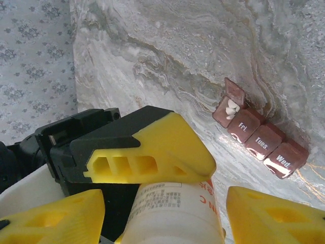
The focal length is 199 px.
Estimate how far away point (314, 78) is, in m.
0.198
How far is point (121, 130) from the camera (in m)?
0.101
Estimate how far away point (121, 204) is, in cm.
14.7
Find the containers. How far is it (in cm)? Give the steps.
Position in the image: (261, 140)
Endpoints: (221, 98), (297, 168)
Size in the image = √((297 − 221)² + (168 − 98)²) = 103 px
Actual size ≈ 11.4 cm
Depth = focal length × actual size / size in the image = 199 × 11.4 / 103 = 22.0 cm
